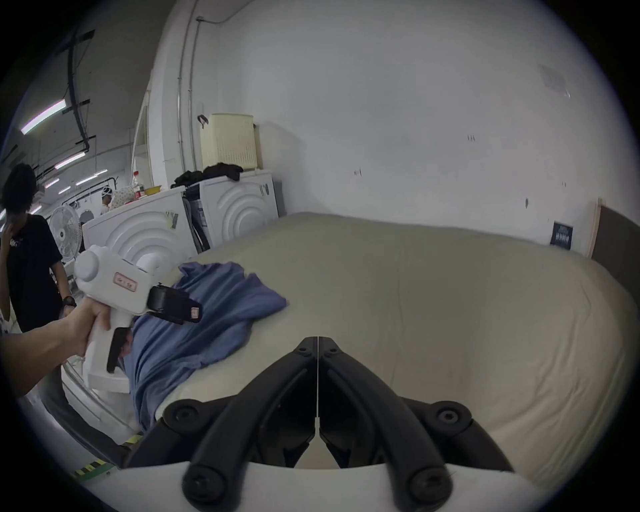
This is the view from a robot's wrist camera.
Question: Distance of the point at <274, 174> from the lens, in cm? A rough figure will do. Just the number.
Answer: 133

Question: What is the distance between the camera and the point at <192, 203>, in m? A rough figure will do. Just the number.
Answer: 0.88

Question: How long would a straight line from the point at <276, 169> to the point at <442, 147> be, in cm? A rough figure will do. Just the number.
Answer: 111

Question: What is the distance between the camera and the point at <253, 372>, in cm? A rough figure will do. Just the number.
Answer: 23

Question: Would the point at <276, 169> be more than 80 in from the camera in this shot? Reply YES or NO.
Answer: NO.

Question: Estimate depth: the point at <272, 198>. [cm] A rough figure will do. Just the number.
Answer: 133

